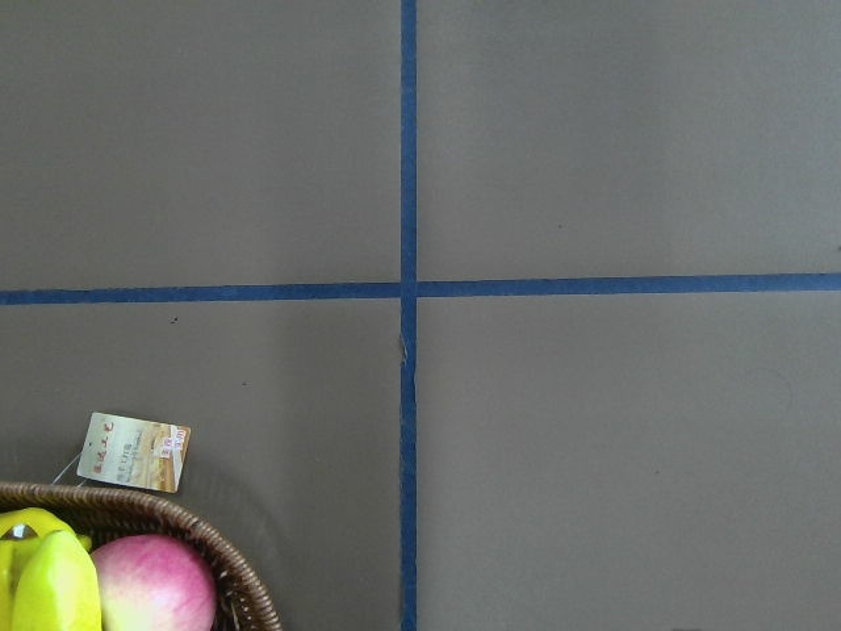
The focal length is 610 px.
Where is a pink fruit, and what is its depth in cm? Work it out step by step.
Location: (155, 581)
Opposite edges: (99, 582), (213, 582)
Apparent size = 213 - 99 = 114 px
Physical size ≈ 6.2 cm
Depth = focal length · physical size / apparent size = 610 · 6.2 / 114 = 33.2 cm
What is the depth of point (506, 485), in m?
0.373
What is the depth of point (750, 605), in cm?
35.1
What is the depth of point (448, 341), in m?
0.383
